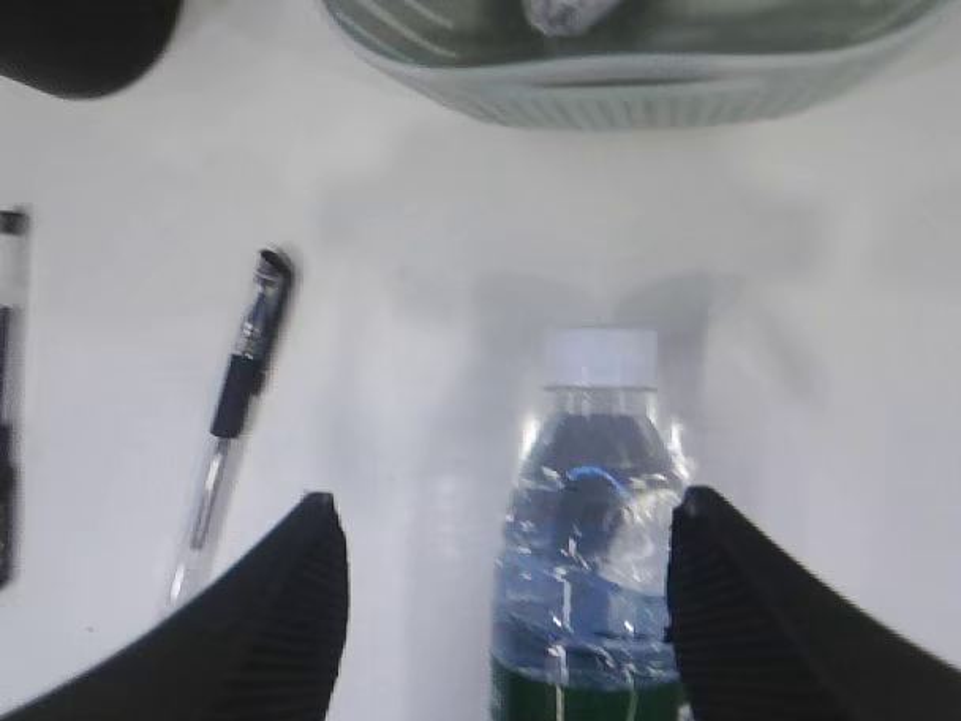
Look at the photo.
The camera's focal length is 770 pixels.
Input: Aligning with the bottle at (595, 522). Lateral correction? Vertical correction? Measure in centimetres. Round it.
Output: 3 cm to the right, then 6 cm down
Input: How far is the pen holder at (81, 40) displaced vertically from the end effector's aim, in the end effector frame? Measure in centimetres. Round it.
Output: 6 cm up
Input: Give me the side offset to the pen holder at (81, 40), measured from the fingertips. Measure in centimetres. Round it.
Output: 14 cm to the left
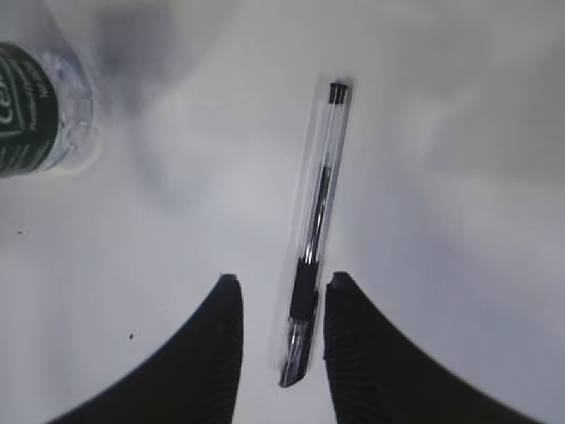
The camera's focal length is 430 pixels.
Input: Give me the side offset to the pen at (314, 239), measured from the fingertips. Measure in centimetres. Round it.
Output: 2 cm to the right
